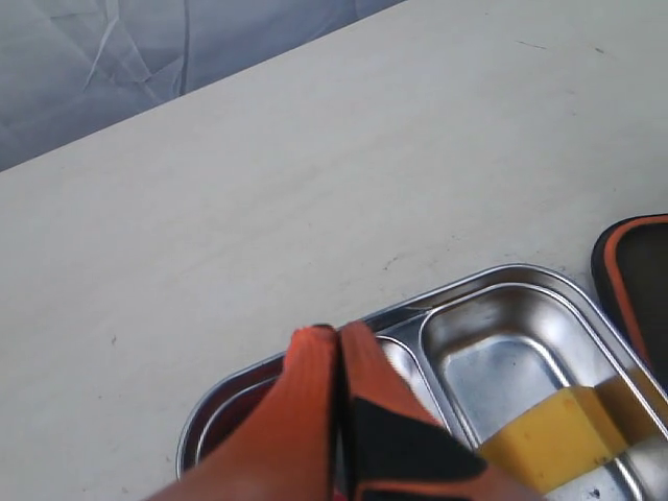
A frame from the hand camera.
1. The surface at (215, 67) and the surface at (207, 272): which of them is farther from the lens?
the surface at (215, 67)
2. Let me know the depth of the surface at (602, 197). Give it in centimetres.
36.1 cm
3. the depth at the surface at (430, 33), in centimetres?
50.8 cm
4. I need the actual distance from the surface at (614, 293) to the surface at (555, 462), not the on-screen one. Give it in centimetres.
12.1 cm
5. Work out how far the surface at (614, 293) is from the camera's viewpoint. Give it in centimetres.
31.5 cm
